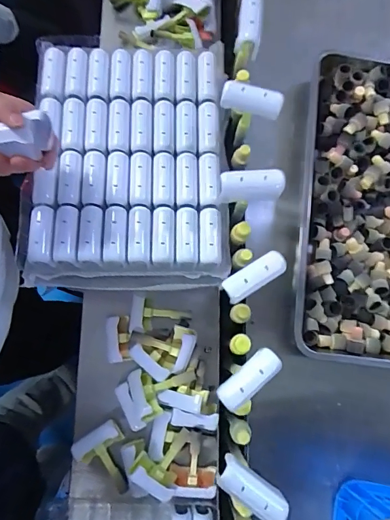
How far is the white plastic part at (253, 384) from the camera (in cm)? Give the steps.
Edge pixels: (222, 404), (276, 354)
Actual span ≈ 8.0 cm
Apparent span = √((276 - 222)² + (404 - 354)²) = 74 px
Focal length ≈ 390 px
Depth = focal length · actual span / apparent span = 390 · 8.0 / 74 = 42.2 cm
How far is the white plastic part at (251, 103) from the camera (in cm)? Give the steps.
Edge pixels: (221, 92), (281, 108)
Actual span ≈ 7.9 cm
Apparent span = √((281 - 221)² + (108 - 92)²) = 62 px
Depth = focal length · actual span / apparent span = 390 · 7.9 / 62 = 49.7 cm
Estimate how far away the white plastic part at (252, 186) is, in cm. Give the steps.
Edge pixels: (220, 187), (285, 183)
Actual span ≈ 8.1 cm
Apparent span = √((285 - 220)² + (187 - 183)²) = 65 px
Depth = focal length · actual span / apparent span = 390 · 8.1 / 65 = 48.6 cm
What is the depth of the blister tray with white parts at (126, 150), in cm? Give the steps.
Edge pixels: (121, 48), (121, 290)
Actual span ≈ 33.8 cm
Apparent span = 290 - 48 = 242 px
Depth = focal length · actual span / apparent span = 390 · 33.8 / 242 = 54.5 cm
